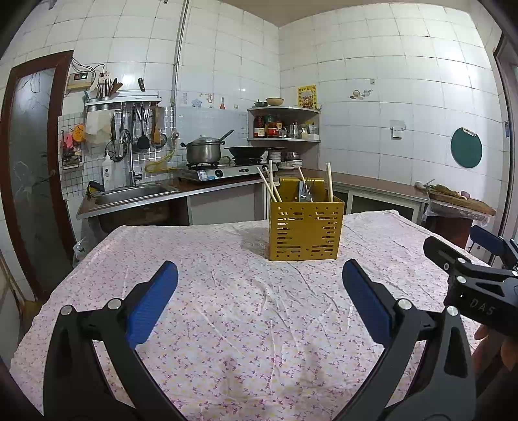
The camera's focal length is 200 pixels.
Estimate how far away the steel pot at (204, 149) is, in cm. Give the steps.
Actual span: about 18.2 cm
Edge pixels: (206, 136), (213, 163)
Apparent span = sqrt((213 - 206)^2 + (163 - 136)^2) = 28 px
Depth = focal length * actual span / apparent span = 200 * 18.2 / 28 = 130.0 cm
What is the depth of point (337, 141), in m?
1.83
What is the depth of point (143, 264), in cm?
36.6
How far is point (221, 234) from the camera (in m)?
0.53
